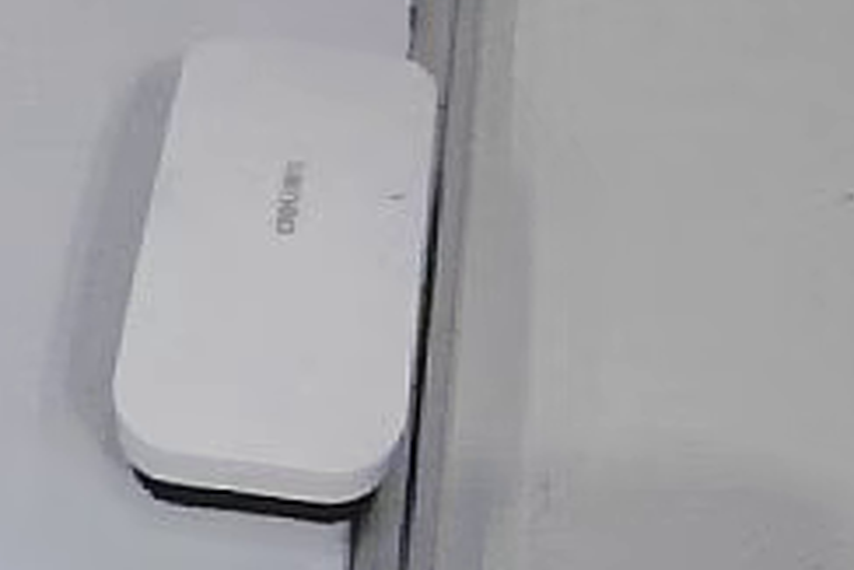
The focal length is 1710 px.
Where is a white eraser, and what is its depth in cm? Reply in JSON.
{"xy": [264, 386], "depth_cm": 35.5}
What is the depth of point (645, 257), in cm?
41.5
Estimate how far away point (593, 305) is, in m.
0.405
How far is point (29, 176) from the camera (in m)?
0.417
